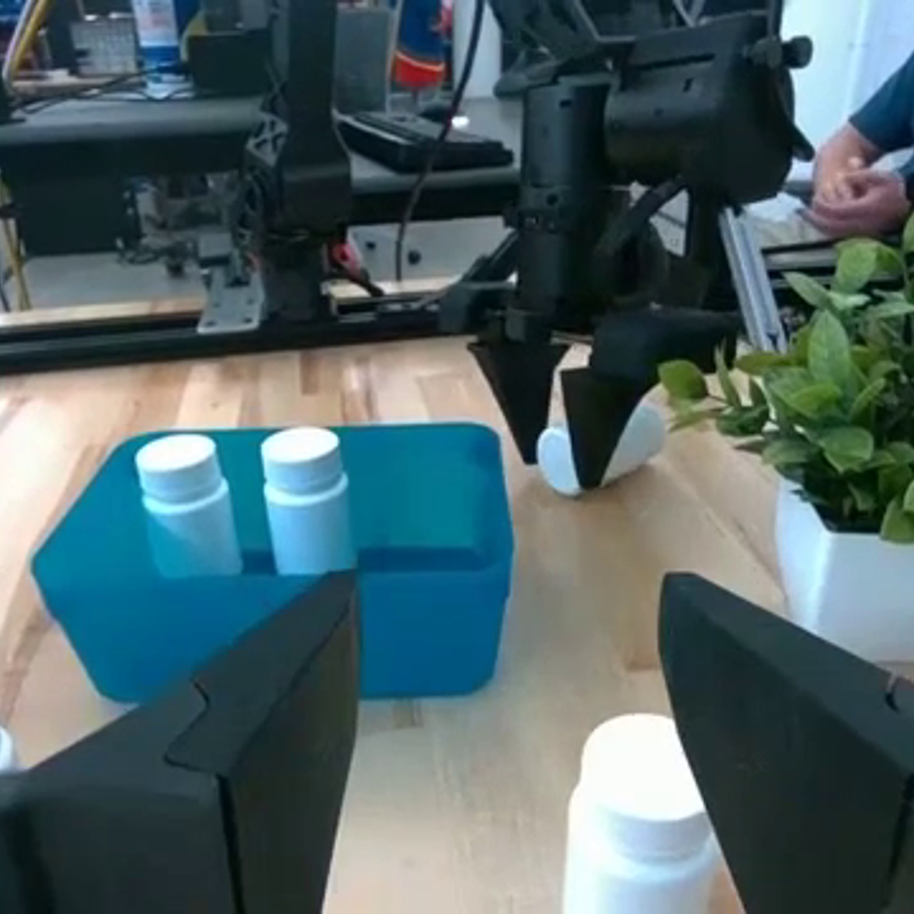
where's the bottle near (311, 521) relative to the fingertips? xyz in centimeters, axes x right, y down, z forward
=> (-6.9, 0.7, 27.1)
